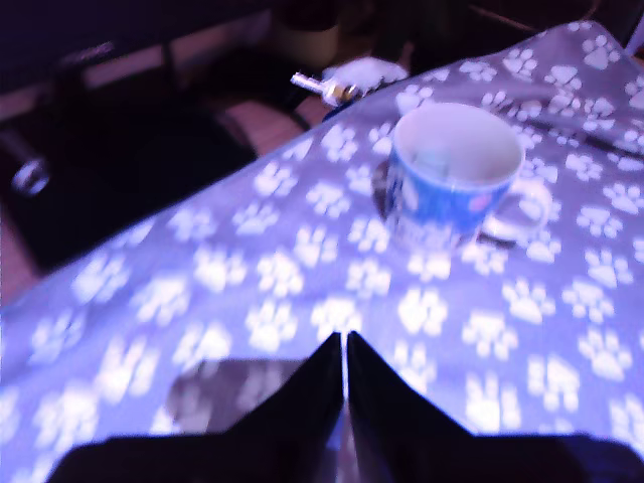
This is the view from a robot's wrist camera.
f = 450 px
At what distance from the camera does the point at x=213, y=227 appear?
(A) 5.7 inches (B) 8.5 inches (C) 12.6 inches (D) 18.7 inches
(C) 12.6 inches

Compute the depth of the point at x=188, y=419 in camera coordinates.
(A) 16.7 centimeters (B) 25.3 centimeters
(B) 25.3 centimeters

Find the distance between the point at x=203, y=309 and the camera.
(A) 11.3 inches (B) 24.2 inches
(A) 11.3 inches

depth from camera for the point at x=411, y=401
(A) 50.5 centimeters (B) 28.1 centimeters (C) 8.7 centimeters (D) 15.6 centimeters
(C) 8.7 centimeters

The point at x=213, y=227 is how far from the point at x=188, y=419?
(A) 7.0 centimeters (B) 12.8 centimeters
(B) 12.8 centimeters

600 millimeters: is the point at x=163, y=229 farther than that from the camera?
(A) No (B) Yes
(A) No

